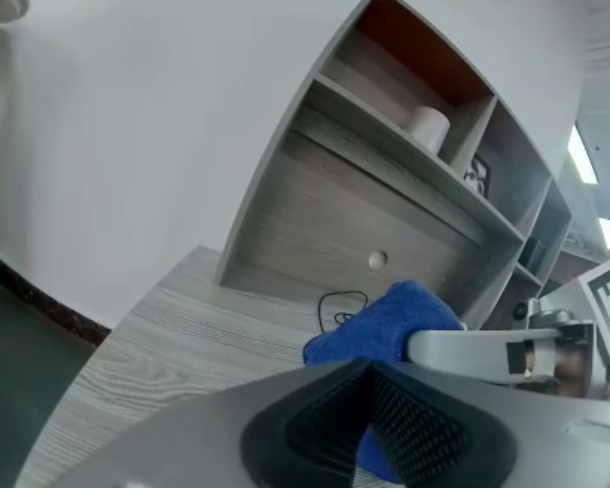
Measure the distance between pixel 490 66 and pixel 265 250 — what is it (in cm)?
83.4

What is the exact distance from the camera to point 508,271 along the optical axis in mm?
426

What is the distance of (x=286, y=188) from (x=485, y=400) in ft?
1.46

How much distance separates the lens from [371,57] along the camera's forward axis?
0.39 meters

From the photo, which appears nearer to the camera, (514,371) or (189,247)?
(514,371)

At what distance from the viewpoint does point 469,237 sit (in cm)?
51.8

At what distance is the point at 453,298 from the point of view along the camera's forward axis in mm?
575

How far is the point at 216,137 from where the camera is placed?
437mm

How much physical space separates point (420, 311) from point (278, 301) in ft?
0.90

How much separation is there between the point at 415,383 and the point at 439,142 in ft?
1.44

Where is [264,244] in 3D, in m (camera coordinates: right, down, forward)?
(-0.085, 0.001, 0.477)

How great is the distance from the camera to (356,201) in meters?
0.47

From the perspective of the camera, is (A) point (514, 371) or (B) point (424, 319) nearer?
(A) point (514, 371)

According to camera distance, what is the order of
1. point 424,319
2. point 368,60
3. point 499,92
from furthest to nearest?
1. point 499,92
2. point 368,60
3. point 424,319

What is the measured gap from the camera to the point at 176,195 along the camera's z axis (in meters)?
0.46

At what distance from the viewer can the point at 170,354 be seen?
19.4cm

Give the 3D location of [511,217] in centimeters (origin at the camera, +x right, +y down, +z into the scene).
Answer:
(57.3, -8.3, 46.2)

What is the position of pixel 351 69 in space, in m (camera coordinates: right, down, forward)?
(0.077, -0.365, 0.395)

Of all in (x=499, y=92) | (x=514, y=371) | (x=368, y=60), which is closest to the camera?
(x=514, y=371)

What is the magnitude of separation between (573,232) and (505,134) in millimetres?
5353

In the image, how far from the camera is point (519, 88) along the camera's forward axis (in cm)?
44.3

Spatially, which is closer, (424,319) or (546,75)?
(424,319)

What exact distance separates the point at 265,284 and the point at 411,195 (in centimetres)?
36.7
